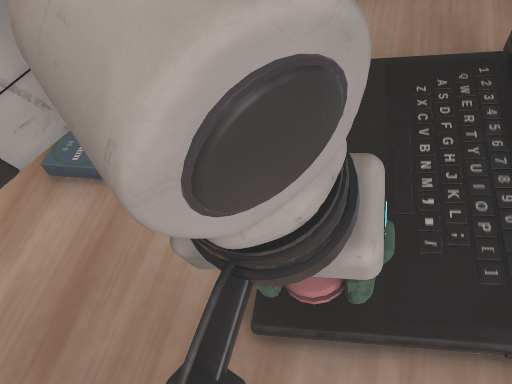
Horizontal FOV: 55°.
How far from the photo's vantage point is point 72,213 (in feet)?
1.679

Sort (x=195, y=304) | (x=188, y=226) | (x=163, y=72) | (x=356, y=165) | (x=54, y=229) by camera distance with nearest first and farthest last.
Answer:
(x=163, y=72) → (x=188, y=226) → (x=356, y=165) → (x=195, y=304) → (x=54, y=229)

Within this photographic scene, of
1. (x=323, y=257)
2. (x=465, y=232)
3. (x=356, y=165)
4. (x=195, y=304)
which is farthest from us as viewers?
(x=195, y=304)

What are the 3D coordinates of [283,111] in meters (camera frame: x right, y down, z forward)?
(0.005, -0.016, 0.095)

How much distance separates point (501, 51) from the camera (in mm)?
515

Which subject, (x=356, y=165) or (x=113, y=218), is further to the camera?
(x=113, y=218)

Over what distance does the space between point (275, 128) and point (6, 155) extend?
3.80 inches

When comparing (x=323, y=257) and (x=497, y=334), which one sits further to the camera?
(x=497, y=334)

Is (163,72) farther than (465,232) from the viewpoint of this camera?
No

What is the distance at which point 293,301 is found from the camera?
38.3cm

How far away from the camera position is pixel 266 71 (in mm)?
87

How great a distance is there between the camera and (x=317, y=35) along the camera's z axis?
3.57 inches

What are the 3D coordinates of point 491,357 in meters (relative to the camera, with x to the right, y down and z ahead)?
(0.166, 0.117, 0.344)

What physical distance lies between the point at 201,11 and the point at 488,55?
0.516m

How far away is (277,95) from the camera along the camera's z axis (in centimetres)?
9.1

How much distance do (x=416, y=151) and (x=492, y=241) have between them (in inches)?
4.33

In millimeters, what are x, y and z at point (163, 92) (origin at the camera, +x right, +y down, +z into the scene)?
(-15, -16, 80)

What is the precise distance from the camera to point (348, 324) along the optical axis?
1.190ft

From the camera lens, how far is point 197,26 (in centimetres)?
7.9

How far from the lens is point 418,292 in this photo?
367 mm

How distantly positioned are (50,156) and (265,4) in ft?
1.703

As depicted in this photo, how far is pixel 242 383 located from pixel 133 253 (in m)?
0.304

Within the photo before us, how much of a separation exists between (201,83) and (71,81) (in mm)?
28
